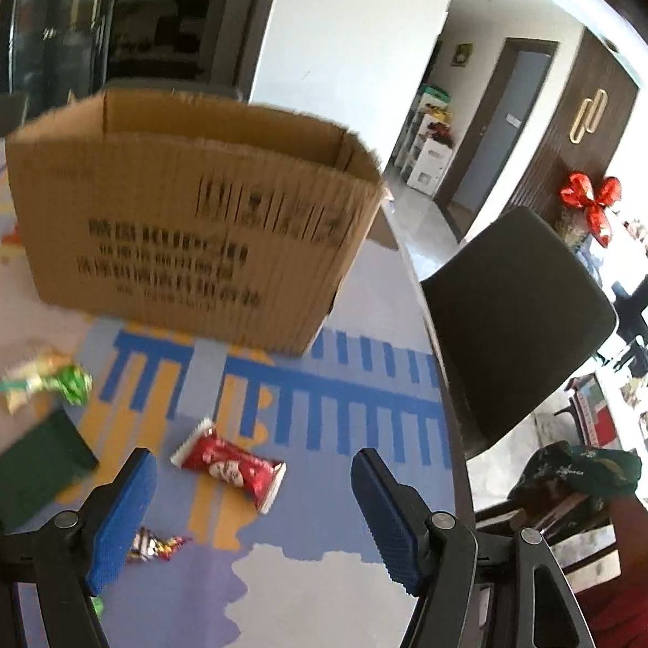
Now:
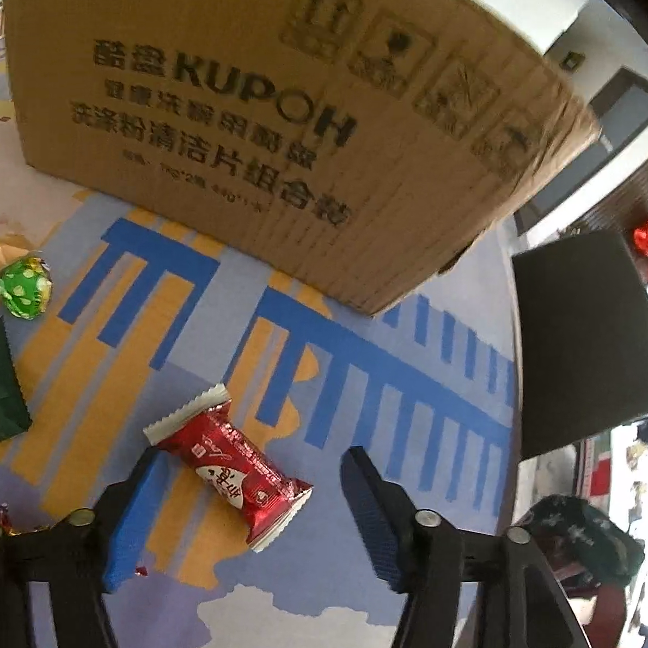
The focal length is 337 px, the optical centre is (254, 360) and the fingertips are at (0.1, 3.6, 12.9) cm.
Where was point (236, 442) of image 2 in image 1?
[226, 447]
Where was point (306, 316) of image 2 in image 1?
[257, 367]
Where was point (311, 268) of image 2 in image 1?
[252, 336]
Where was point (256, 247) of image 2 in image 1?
[214, 331]
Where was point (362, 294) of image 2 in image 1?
[288, 344]
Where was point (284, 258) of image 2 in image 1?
[233, 334]
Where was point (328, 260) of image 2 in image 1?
[259, 328]
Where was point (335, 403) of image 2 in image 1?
[289, 416]
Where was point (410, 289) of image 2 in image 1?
[316, 331]
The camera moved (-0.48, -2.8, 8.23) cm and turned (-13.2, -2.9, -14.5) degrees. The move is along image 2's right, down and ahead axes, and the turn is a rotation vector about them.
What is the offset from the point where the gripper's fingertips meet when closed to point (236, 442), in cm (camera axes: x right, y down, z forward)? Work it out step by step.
In image 1: (226, 447)
Lens distortion: small
Corrected for the turn = (226, 447) rotated by (13.2, 2.9, 14.5) degrees = (233, 361)
Parallax in y = 361 - 442 = -81 px
Pixels from centre = 361 - 360 = 1 px
Depth = (focal length * move down - pixels from centre * move ahead) / parallax = (337 * (-2.8) - 1 * 8.23) / (-81) = (-943.6 - 8.23) / (-81) = -951.83 / (-81) = 11.8 cm
Right of the camera = (x - centre x) * depth / focal length = (236 - 254) * 11.8 / 337 = -0.6 cm
Down from the camera = (y - centre y) * depth / focal length = (442 - 360) * 11.8 / 337 = 2.9 cm
From the fingertips = (right, down, depth) - fingertips = (-0.6, 2.9, 11.8) - (0.1, 3.6, 12.9) = (-0.7, -0.7, -1.1) cm
Is that point where the fingertips would close? yes
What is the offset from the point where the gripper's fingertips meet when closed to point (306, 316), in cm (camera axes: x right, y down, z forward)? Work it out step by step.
In image 1: (257, 367)
Lens distortion: small
Corrected for the turn = (257, 367) rotated by (13.2, 2.9, 14.5) degrees = (282, 292)
Parallax in x = 282 - 306 = -24 px
Pixels from centre = 282 - 254 = 28 px
Depth = (focal length * move right - pixels from centre * move ahead) / parallax = (337 * (-0.48) - 28 * 8.23) / (-24) = (-161.76 - 230.44) / (-24) = -392.2 / (-24) = 16.3 cm
Right of the camera = (x - centre x) * depth / focal length = (306 - 254) * 16.3 / 337 = 2.5 cm
Down from the camera = (y - centre y) * depth / focal length = (316 - 360) * 16.3 / 337 = -2.1 cm
From the fingertips = (right, down, depth) - fingertips = (2.5, -2.1, 16.3) - (0.1, 3.6, 12.9) = (2.4, -5.7, 3.4) cm
Is that point where the fingertips would close? no
